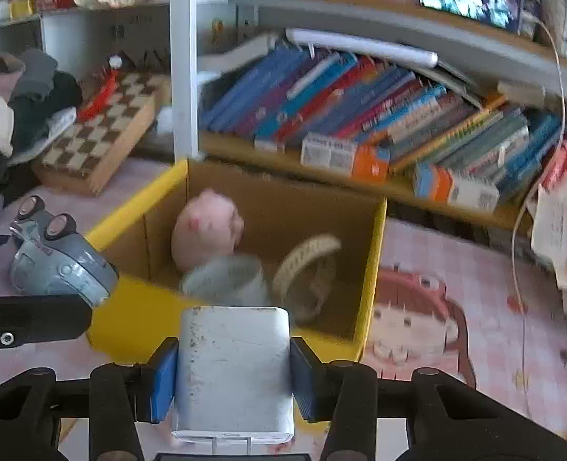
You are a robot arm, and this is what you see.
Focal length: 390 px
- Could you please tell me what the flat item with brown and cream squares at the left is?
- It looks like a chessboard.
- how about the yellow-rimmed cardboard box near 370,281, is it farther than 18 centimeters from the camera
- Yes
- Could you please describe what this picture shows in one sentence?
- A gripper is in front of an open yellow-edged box holding a few objects on a pale pink patterned surface, with a row of books on a shelf behind it.
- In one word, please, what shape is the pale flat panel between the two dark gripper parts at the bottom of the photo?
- Rectangle
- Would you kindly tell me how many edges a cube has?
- Twelve edges
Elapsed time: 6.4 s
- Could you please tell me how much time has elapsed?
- 6.4 seconds
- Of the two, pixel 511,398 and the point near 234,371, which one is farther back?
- Pixel 511,398
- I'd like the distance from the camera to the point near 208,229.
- 38.6 centimeters
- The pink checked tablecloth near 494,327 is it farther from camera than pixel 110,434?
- Yes
